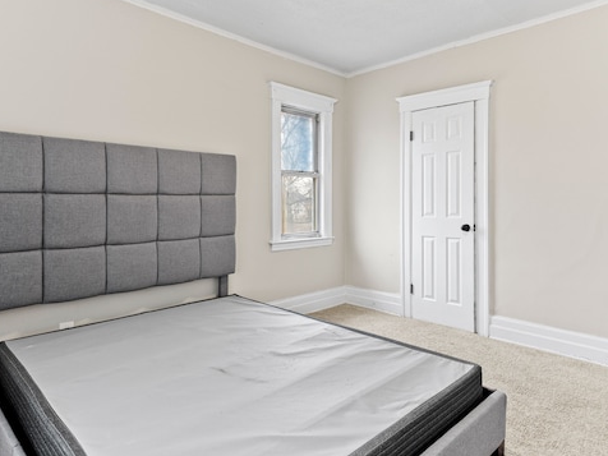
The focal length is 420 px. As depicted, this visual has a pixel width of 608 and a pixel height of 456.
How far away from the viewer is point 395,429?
4.33 feet

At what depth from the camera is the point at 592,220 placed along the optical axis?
2975mm

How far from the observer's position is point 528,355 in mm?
3053

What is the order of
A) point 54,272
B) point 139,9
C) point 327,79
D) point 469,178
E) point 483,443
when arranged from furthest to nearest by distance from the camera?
point 327,79
point 469,178
point 139,9
point 54,272
point 483,443

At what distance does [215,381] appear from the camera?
170cm

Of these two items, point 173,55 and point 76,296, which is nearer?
point 76,296

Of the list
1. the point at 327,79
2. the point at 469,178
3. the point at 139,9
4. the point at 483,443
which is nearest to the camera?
the point at 483,443

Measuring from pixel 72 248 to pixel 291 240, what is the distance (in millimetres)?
1983

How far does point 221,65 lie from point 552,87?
2.60 m

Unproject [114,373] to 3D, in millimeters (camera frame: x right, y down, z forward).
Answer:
(-815, 628, 1789)

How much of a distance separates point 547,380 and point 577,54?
7.63 feet

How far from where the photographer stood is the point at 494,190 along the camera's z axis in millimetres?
3489

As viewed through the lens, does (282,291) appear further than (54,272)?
Yes

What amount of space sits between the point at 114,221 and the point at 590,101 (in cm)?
341

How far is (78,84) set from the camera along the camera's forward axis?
2.70m

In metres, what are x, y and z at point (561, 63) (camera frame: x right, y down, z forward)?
(1.93, -1.23, 3.10)

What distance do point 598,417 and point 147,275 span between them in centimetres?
284

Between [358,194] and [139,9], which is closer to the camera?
[139,9]

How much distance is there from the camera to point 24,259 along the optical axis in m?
2.36

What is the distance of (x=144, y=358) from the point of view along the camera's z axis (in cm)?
197

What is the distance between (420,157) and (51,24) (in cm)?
301

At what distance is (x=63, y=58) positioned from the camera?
2.64 meters

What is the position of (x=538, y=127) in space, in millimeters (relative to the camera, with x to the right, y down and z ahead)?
(1834, -786, 3227)
